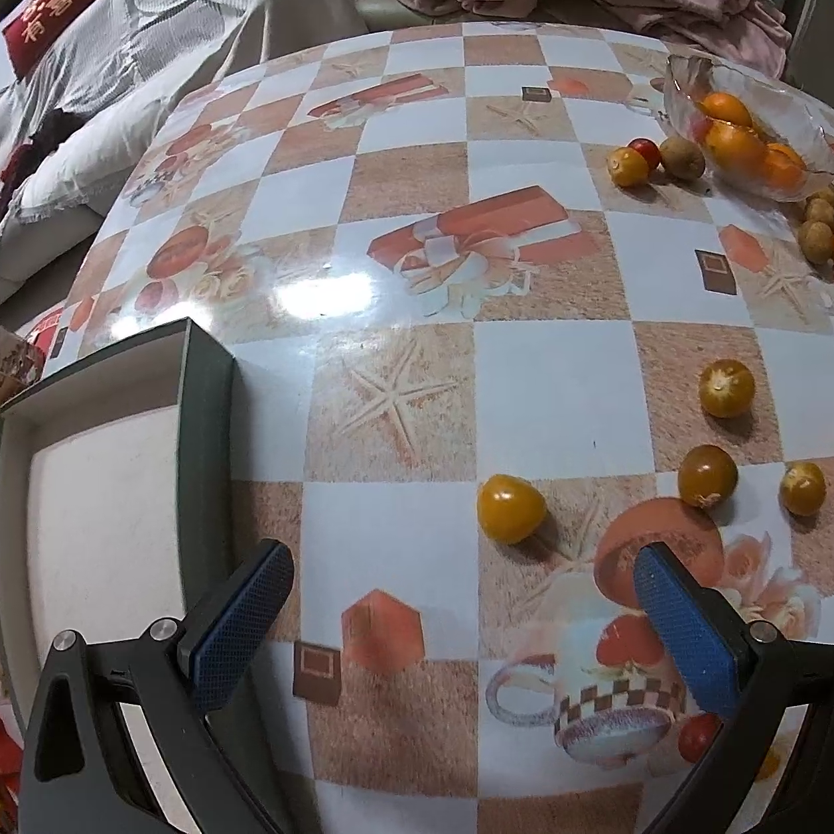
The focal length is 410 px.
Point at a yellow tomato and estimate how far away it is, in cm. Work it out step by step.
Location: (509, 507)
Opposite edges: (482, 483), (533, 534)
Apparent size = √((533 - 482)² + (534 - 483)²) = 72 px
Actual size ≈ 2.3 cm
Depth = focal length · actual size / apparent size = 410 · 2.3 / 72 = 13.1 cm
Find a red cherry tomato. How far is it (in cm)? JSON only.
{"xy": [695, 735], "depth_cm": 10.3}
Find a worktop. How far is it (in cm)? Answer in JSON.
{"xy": [551, 383], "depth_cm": 15.2}
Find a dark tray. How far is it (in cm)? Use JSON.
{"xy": [205, 397], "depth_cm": 14.0}
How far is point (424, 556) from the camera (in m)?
0.138
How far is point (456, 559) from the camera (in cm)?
13.6
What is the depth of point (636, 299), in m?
0.159
